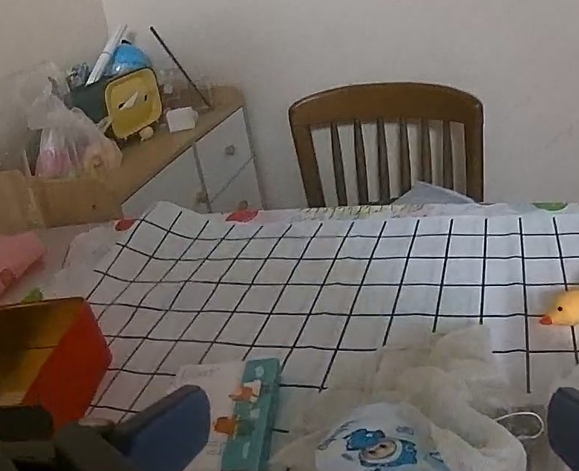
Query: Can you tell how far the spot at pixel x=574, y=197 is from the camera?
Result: 48.1 inches from the camera.
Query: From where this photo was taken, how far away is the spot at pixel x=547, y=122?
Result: It's 45.8 inches away.
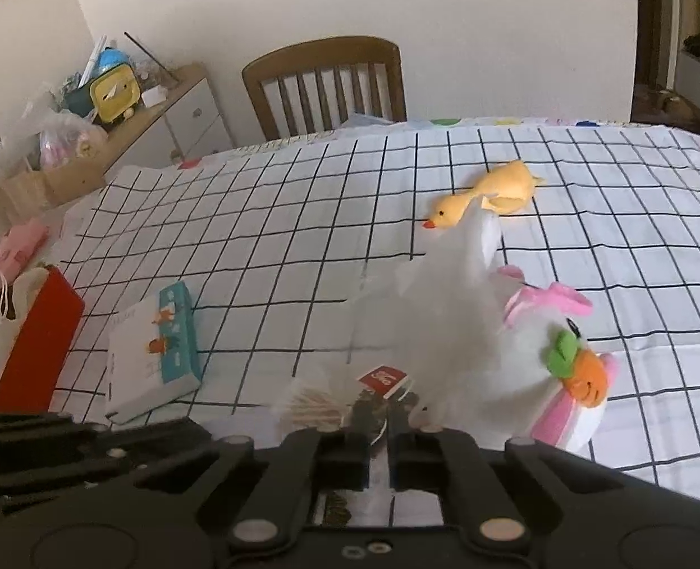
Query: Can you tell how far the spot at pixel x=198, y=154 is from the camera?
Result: 40.7 inches from the camera.
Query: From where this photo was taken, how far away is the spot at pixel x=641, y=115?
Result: It's 74.2 inches away.
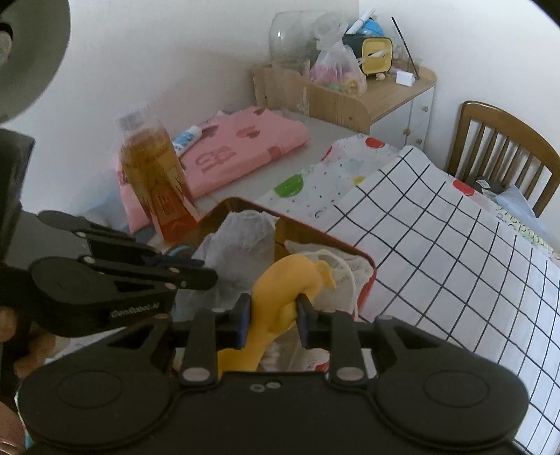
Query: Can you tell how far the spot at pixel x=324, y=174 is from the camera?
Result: 15.7 inches from the camera.
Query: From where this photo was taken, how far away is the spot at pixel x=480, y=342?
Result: It's 7.9 inches away.
